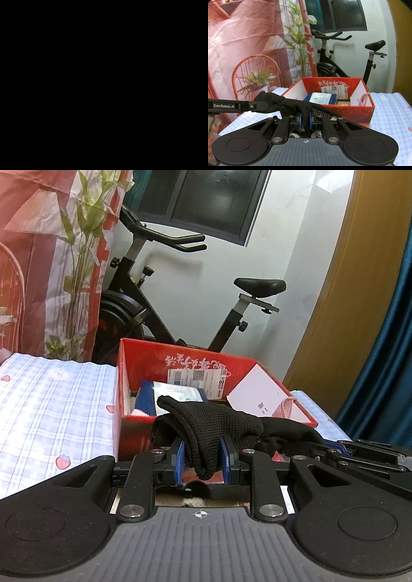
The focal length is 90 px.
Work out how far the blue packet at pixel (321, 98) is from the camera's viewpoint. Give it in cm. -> 40.7 centimetres.
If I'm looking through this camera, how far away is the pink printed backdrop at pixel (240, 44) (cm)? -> 47.3 centimetres.
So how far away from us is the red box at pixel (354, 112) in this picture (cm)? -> 22.2 centimetres.
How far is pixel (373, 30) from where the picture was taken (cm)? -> 79.3 centimetres.
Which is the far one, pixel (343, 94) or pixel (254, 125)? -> Pixel (343, 94).
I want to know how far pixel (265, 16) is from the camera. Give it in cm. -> 54.1 centimetres.
